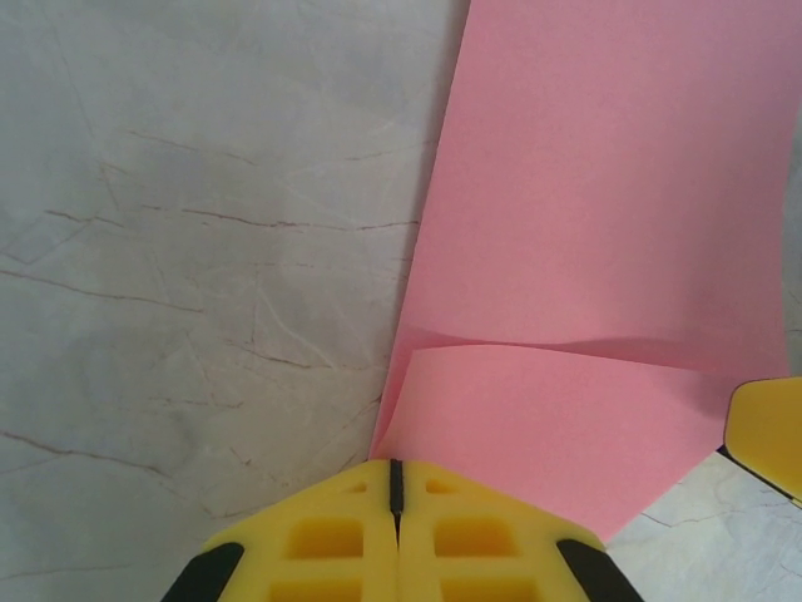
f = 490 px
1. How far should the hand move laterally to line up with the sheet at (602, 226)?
Around 4.4 centimetres right.
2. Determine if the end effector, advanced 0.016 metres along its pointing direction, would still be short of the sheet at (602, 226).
Yes.
